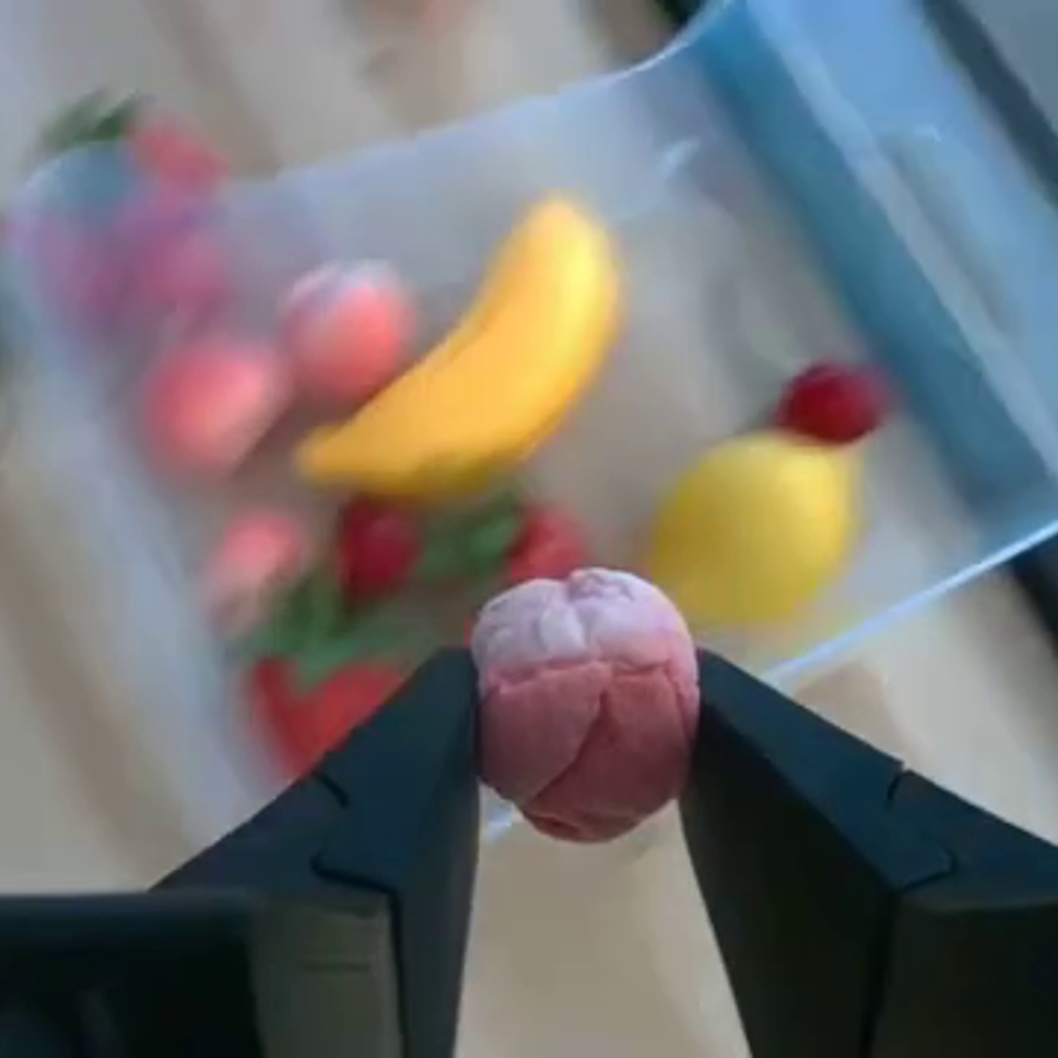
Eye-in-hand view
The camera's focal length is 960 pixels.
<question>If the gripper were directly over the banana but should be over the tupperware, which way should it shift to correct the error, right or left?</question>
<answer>Right.</answer>
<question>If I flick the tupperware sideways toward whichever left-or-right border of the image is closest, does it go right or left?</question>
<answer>Right.</answer>
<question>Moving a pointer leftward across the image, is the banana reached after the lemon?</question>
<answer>Yes.</answer>
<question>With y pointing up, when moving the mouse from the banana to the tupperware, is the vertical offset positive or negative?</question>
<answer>Positive.</answer>
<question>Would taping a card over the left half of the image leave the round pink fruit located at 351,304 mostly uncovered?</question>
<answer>No.</answer>
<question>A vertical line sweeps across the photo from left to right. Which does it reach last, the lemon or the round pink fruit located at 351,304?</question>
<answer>The lemon.</answer>
